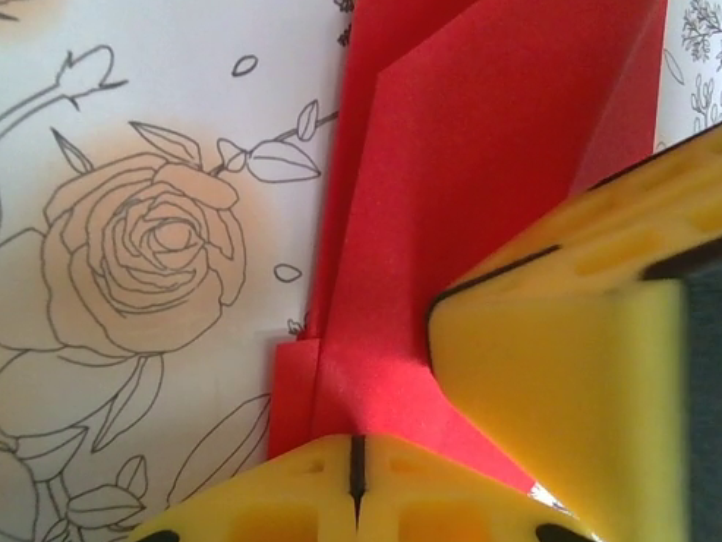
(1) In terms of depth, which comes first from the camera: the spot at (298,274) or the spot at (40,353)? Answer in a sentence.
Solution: Of the spot at (298,274) and the spot at (40,353), nearest the camera position is the spot at (40,353).
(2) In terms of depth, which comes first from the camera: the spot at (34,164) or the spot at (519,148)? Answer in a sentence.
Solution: Of the spot at (34,164) and the spot at (519,148), nearest the camera position is the spot at (34,164).
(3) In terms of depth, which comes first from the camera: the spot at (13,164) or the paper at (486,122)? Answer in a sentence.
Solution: Of the spot at (13,164) and the paper at (486,122), nearest the camera position is the spot at (13,164).
